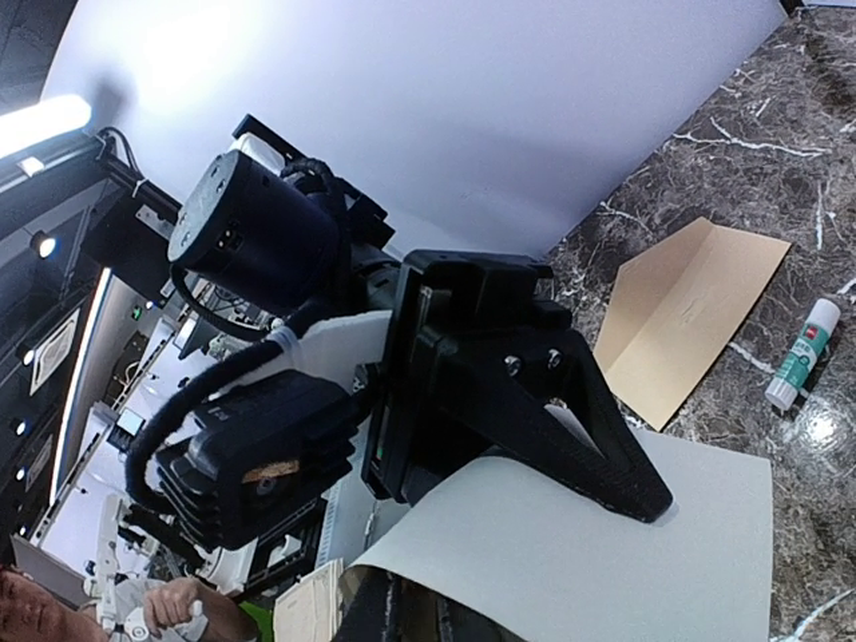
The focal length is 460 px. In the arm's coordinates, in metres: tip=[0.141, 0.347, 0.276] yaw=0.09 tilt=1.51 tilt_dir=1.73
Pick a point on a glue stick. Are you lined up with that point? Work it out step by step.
Glue stick: pixel (800, 360)
Going straight down, the gripper lands: below the picture
Offset right in the picture ≈ 0.139 m
Offset up in the picture ≈ 0.147 m
Picture right, in the arm's axes = (cos(yaw), sin(yaw)) = (cos(0.09), sin(0.09)) = (0.996, 0.090)
Picture up, in the arm's axes = (-sin(yaw), cos(yaw)) = (-0.090, 0.996)
Move = offset right × picture right + offset up × picture up = 0.139 × (0.996, 0.090) + 0.147 × (-0.090, 0.996) = (0.125, 0.159) m
Target = tip + move = (0.141, 0.347) + (0.125, 0.159) = (0.266, 0.506) m
Length of the move = √(0.125² + 0.159²) = 0.202 m
Lined up (within 0.02 m)? 0.202 ≥ 0.02, so no
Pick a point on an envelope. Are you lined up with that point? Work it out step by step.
Envelope: pixel (685, 294)
Going straight down, the gripper lands: below the picture
Offset right in the picture ≈ 0.109 m
Offset up in the picture ≈ 0.313 m
Picture right, in the arm's axes = (cos(yaw), sin(yaw)) = (cos(0.09), sin(0.09)) = (0.996, 0.090)
Picture up, in the arm's axes = (-sin(yaw), cos(yaw)) = (-0.090, 0.996)
Move = offset right × picture right + offset up × picture up = 0.109 × (0.996, 0.090) + 0.313 × (-0.090, 0.996) = (0.080, 0.322) m
Target = tip + move = (0.141, 0.347) + (0.080, 0.322) = (0.221, 0.669) m
Length of the move = √(0.080² + 0.322²) = 0.332 m
Lined up (within 0.02 m)? 0.332 ≥ 0.02, so no
